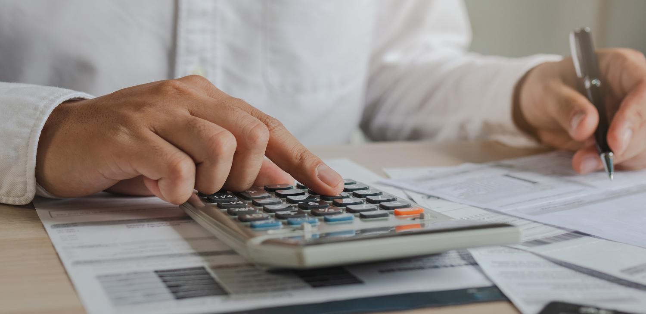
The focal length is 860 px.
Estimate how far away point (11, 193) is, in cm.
52.5
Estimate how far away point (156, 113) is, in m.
0.51
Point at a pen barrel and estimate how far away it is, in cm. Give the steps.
Position in the image: (603, 114)
Edge pixels: (594, 79), (604, 151)
Size in pixels = sqrt((604 - 594)**2 + (151 - 79)**2) = 73 px
True size ~ 5.8 cm
Depth = focal length * true size / size in pixels = 860 * 5.8 / 73 = 68.3 cm
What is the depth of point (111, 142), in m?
0.50
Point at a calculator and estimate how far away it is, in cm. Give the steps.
Position in the image: (333, 225)
Edge pixels: (183, 207), (519, 236)
Size in pixels = sqrt((519 - 183)**2 + (236 - 207)**2) = 337 px
True size ~ 17.3 cm
Depth = focal length * true size / size in pixels = 860 * 17.3 / 337 = 44.1 cm
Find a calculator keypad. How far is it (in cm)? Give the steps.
Position in the image: (312, 208)
Edge pixels: (197, 194), (422, 210)
Size in pixels = sqrt((422 - 197)**2 + (210 - 194)**2) = 226 px
True size ~ 12.5 cm
Depth = focal length * true size / size in pixels = 860 * 12.5 / 226 = 47.6 cm
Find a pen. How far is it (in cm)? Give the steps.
Position in the image: (591, 89)
Edge pixels: (579, 28), (611, 179)
Size in pixels = sqrt((611 - 579)**2 + (179 - 28)**2) = 154 px
True size ~ 12.6 cm
Depth = focal length * true size / size in pixels = 860 * 12.6 / 154 = 70.4 cm
